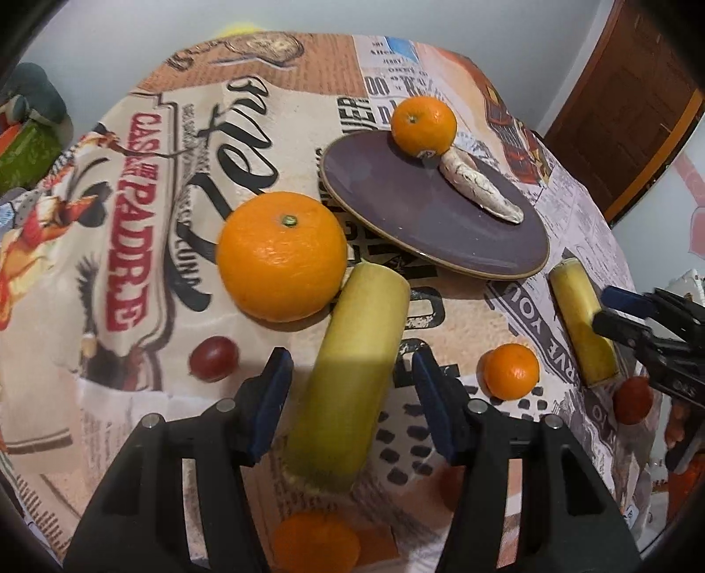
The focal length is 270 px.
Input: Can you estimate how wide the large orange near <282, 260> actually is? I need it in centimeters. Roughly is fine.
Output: 6 centimeters
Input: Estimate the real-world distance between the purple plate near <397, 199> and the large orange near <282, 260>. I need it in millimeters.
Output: 114 millimeters
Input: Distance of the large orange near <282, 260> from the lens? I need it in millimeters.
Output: 107 millimeters
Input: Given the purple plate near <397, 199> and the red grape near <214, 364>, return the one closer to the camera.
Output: the red grape
